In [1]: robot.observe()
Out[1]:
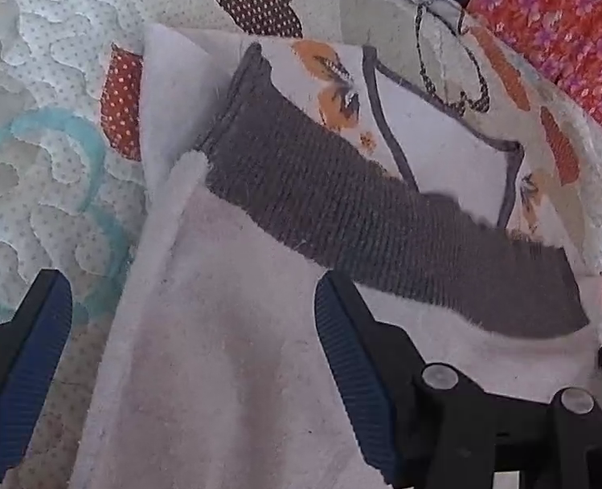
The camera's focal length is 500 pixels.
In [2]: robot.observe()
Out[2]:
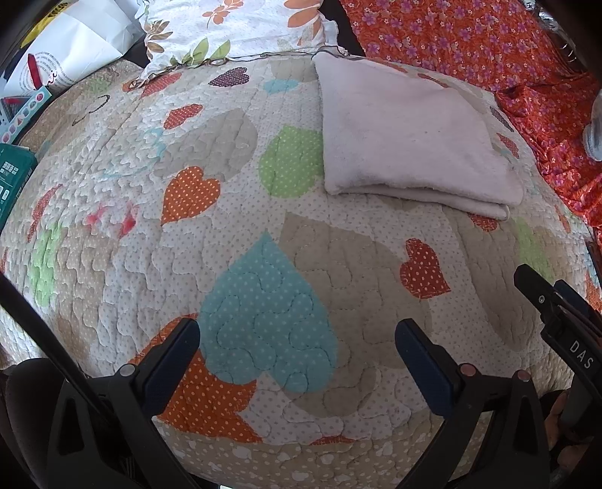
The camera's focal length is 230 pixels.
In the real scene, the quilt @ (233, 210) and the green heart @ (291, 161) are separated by 6.7 centimetres, point to point.
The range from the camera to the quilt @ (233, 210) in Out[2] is 16.6 centimetres.
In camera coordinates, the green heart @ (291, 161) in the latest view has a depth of 18.8 centimetres.
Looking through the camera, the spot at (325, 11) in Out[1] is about 32.3 centimetres away.
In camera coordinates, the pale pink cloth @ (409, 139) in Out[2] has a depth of 16.0 centimetres.
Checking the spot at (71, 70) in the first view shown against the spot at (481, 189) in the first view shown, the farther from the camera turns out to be the spot at (481, 189) in the first view shown.
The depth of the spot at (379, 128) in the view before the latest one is 31.3 centimetres.
